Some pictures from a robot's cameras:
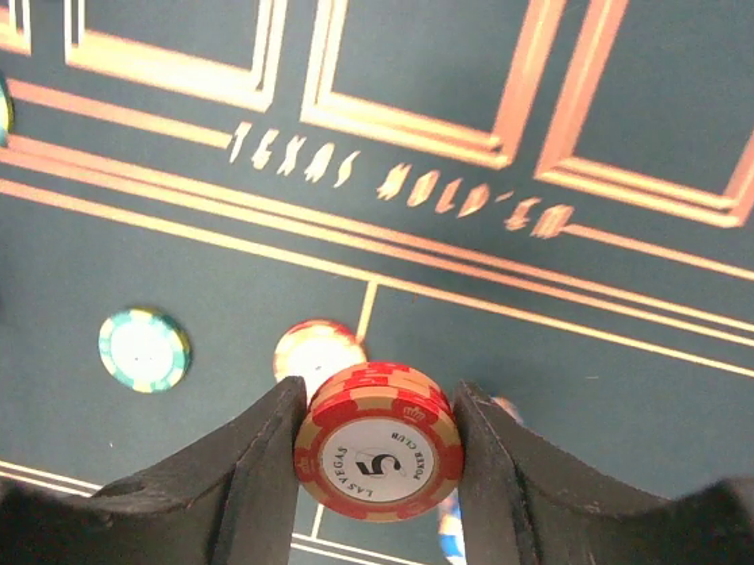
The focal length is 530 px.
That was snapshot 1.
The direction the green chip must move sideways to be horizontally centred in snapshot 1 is right.
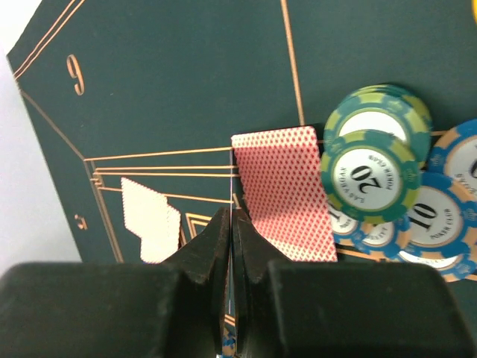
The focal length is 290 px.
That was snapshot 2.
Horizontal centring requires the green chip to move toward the left.
